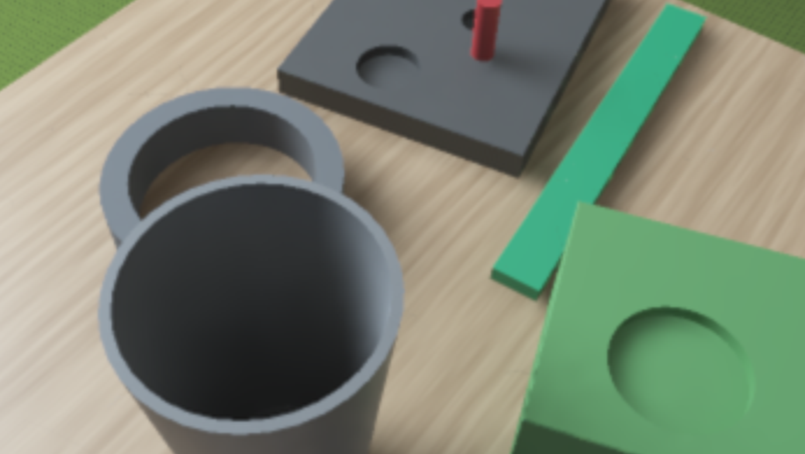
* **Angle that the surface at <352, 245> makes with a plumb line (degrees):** 6°
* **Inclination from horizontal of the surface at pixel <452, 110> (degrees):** 0°
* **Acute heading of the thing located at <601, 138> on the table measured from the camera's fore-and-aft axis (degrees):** 29°
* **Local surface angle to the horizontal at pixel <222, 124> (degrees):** 90°
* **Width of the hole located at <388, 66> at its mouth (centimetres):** 3cm
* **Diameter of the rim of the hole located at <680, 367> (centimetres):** 4cm
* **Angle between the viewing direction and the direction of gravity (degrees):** 37°
